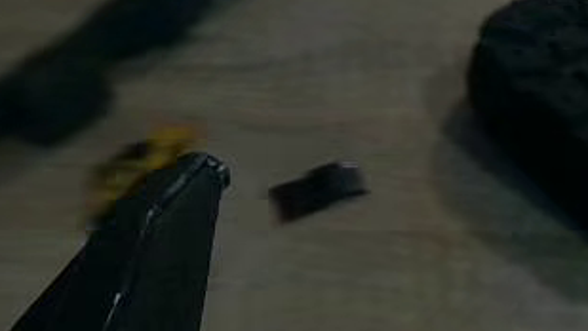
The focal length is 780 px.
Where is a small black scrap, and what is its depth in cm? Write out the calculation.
Position in the image: (316, 187)
Endpoints: (272, 207), (359, 173)
Apparent size = √((359 - 272)² + (207 - 173)²) = 93 px
Actual size ≈ 3.5 cm
Depth = focal length · actual size / apparent size = 780 · 3.5 / 93 = 29.4 cm
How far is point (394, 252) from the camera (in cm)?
27.1
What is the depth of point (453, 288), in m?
0.259
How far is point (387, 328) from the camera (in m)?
0.247
